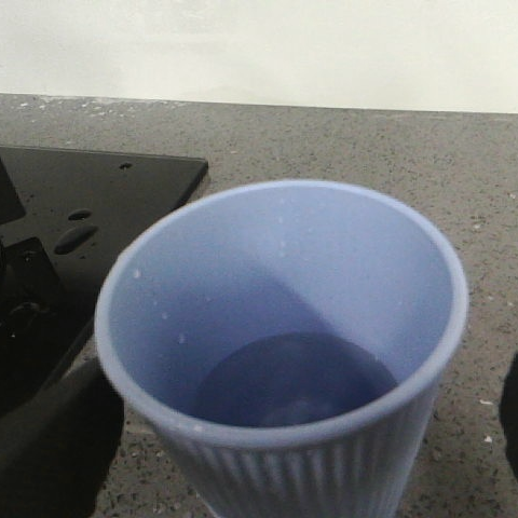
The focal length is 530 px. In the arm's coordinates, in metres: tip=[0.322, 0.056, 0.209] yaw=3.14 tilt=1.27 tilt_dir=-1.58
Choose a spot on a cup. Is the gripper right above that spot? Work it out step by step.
Cup: at (256, 261)
Going straight down, the gripper lands: below the picture
Gap right in the picture ≈ -0.016 m
Gap up in the picture ≈ 0.028 m
Picture right, in the arm's axes = (cos(yaw), sin(yaw)) = (cos(3.14), sin(3.14)) = (-1.000, 0.002)
Picture up, in the arm's axes = (-sin(yaw), cos(yaw)) = (-0.002, -1.000)
Move = gap right · picture right + gap up · picture up = -0.016 · (-1.000, 0.002) + 0.028 · (-0.002, -1.000) = (0.016, -0.028) m
New position = tip + move = (0.322, 0.056) + (0.016, -0.028) = (0.338, 0.028) m
Distance to move = √(0.016² + (-0.028)²) = 0.032 m
Lined up (within 0.02 m)? 0.032 ≥ 0.02, so no
